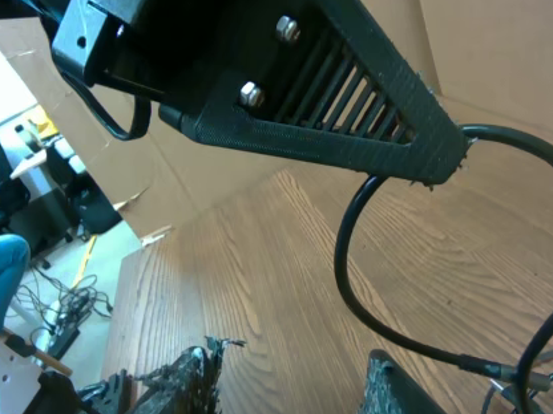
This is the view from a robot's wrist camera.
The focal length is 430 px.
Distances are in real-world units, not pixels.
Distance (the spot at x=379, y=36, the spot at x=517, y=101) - 710 millimeters.
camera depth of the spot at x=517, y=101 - 705 millimeters.
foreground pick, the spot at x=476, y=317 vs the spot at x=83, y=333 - The spot at x=476, y=317.
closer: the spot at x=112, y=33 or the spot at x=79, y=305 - The spot at x=112, y=33.
